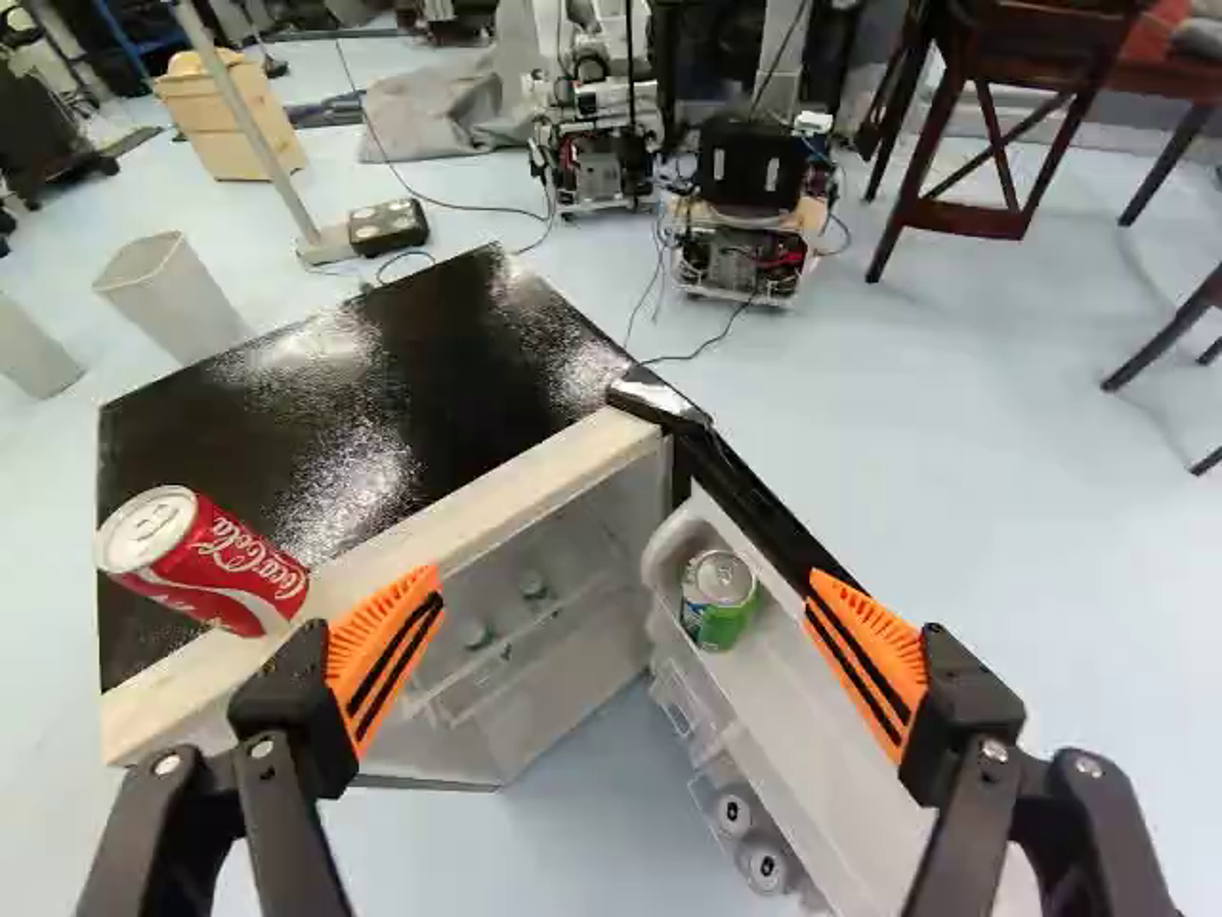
Input: How far away does the fridge located at (x=438, y=362) sit from the point where this was shot?
Output: I'd say 0.461 meters.
Input: Do you know how wide the red can located at (x=216, y=562) is?
Output: Somewhere near 0.059 meters.
Input: the depth at the green can located at (x=718, y=604)?
Output: I'd estimate 0.359 meters.
